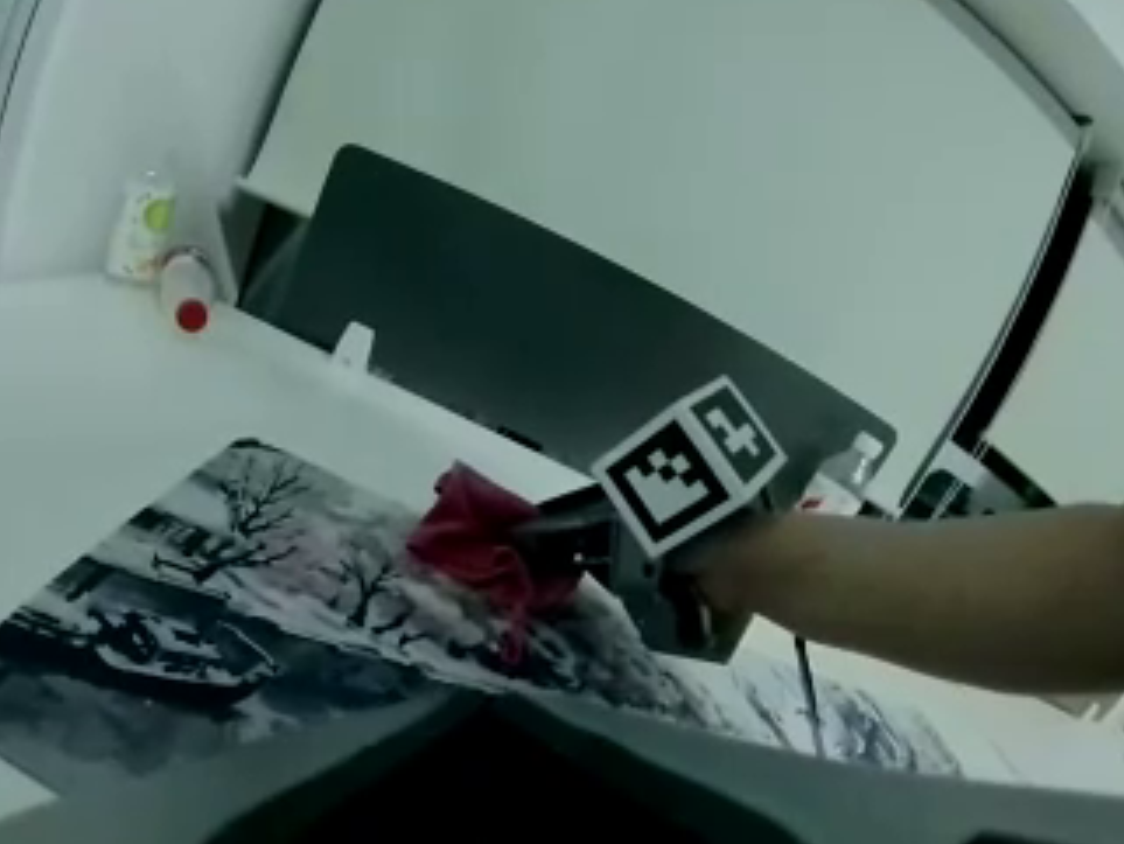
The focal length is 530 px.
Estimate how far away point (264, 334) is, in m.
0.635
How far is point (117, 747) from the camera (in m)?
0.168
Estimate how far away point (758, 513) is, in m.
0.286
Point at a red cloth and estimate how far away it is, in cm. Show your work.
Location: (463, 541)
Endpoints: (438, 489), (544, 611)
Span in the image = sqrt((544 - 438)^2 + (611 - 489)^2) = 162 px
Physical span: about 12.0 cm
Depth = focal length * physical span / span in the image = 530 * 12.0 / 162 = 39.3 cm
